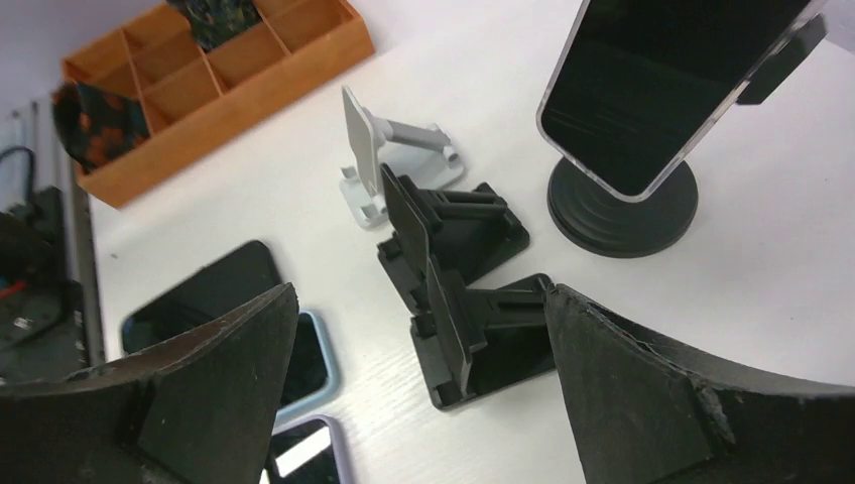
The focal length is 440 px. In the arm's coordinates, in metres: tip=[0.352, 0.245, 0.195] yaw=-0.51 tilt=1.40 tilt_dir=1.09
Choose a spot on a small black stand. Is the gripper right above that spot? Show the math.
Small black stand: pixel (479, 335)
Going straight down, the gripper lands at: (460, 366)
Error right in the picture: about 0.012 m
Error up in the picture: about 0.015 m
Picture right, in the arm's axes = (cos(yaw), sin(yaw)) = (cos(-0.51), sin(-0.51)) = (0.873, -0.488)
Picture up, in the arm's axes = (-sin(yaw), cos(yaw)) = (0.488, 0.873)
Move = error right * picture right + error up * picture up = 0.012 * (0.873, -0.488) + 0.015 * (0.488, 0.873) = (0.018, 0.007) m
Goal = tip + move = (0.352, 0.245) + (0.018, 0.007) = (0.370, 0.252) m
Length of the move = sqrt(0.018^2 + 0.007^2) = 0.019 m
Lined up (within 0.02 m)? 0.019 < 0.02, so yes
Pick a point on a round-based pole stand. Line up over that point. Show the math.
Round-based pole stand: pixel (618, 229)
Going straight down, the gripper lands at: (460, 366)
Error right in the picture: about 0.117 m
Error up in the picture: about 0.112 m
Picture right, in the arm's axes = (cos(yaw), sin(yaw)) = (cos(-0.51), sin(-0.51)) = (0.873, -0.488)
Picture up, in the arm's axes = (-sin(yaw), cos(yaw)) = (0.488, 0.873)
Move = error right * picture right + error up * picture up = 0.117 * (0.873, -0.488) + 0.112 * (0.488, 0.873) = (0.157, 0.041) m
Goal = tip + move = (0.352, 0.245) + (0.157, 0.041) = (0.509, 0.286) m
Length of the move = sqrt(0.157^2 + 0.041^2) = 0.162 m
Lined up before the move (within 0.02 m)? 0.162 >= 0.02, so no
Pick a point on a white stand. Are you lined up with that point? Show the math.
White stand: pixel (422, 158)
Going straight down, the gripper lands at: (460, 366)
Error right in the picture: about -0.035 m
Error up in the picture: about 0.213 m
Picture right, in the arm's axes = (cos(yaw), sin(yaw)) = (cos(-0.51), sin(-0.51)) = (0.873, -0.488)
Picture up, in the arm's axes = (-sin(yaw), cos(yaw)) = (0.488, 0.873)
Move = error right * picture right + error up * picture up = -0.035 * (0.873, -0.488) + 0.213 * (0.488, 0.873) = (0.073, 0.203) m
Goal = tip + move = (0.352, 0.245) + (0.073, 0.203) = (0.425, 0.448) m
Length of the move = sqrt(0.073^2 + 0.203^2) = 0.216 m
Lined up (within 0.02 m)? 0.216 >= 0.02, so no
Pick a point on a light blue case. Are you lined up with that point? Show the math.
Light blue case: pixel (310, 402)
Going straight down, the gripper lands at: (460, 366)
Error right in the picture: about -0.123 m
Error up in the picture: about -0.003 m
Picture right, in the arm's axes = (cos(yaw), sin(yaw)) = (cos(-0.51), sin(-0.51)) = (0.873, -0.488)
Picture up, in the arm's axes = (-sin(yaw), cos(yaw)) = (0.488, 0.873)
Move = error right * picture right + error up * picture up = -0.123 * (0.873, -0.488) + (-0.003) * (0.488, 0.873) = (-0.109, 0.057) m
Goal = tip + move = (0.352, 0.245) + (-0.109, 0.057) = (0.243, 0.302) m
Length of the move = sqrt((-0.109)^2 + 0.057^2) = 0.123 m
Lined up (within 0.02 m)? 0.123 >= 0.02, so no
